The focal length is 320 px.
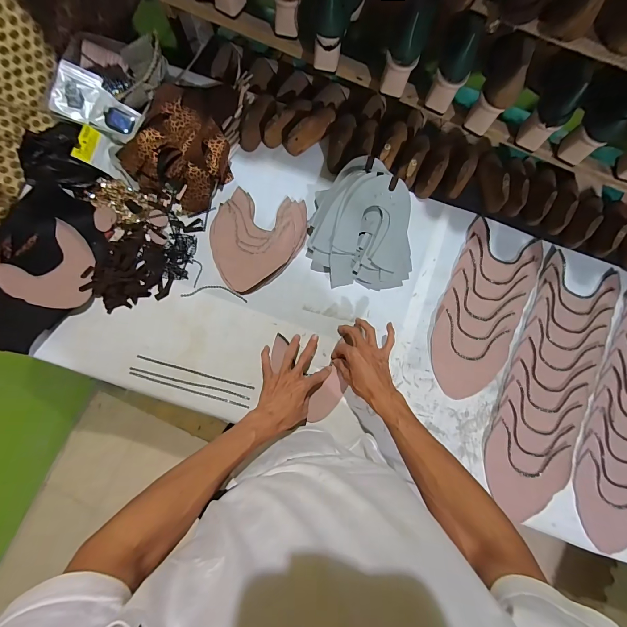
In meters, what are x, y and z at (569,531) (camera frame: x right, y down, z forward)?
(0.489, 0.415, 0.603)

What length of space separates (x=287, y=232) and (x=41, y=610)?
1.967 ft

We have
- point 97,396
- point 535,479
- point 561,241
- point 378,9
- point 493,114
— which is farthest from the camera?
point 97,396

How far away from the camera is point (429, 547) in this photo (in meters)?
0.268

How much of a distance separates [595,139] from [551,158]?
0.229 feet

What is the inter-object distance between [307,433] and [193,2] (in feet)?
2.822

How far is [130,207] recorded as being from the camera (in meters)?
0.661

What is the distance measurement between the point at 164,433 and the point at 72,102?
1.196 meters

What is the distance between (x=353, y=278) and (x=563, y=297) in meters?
0.451

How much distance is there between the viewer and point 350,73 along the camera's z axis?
2.029ft

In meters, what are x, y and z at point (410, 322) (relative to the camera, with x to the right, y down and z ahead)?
(0.202, 0.018, 0.663)

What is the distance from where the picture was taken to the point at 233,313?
656mm

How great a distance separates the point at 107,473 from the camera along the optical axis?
131.7 cm

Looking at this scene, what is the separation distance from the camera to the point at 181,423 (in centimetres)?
139.3

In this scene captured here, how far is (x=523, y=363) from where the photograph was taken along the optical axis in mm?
652

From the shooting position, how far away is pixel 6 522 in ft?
3.970

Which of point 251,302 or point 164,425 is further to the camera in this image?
point 164,425

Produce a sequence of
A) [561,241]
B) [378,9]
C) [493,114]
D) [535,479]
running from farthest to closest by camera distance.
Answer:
[378,9] > [561,241] > [535,479] > [493,114]

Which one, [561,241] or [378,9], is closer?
[561,241]

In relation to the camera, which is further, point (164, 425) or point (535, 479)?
point (164, 425)

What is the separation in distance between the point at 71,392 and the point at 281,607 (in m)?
1.449

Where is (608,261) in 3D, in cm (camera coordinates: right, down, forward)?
(64.4, -11.3, 68.7)

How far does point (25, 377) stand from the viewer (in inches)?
42.17
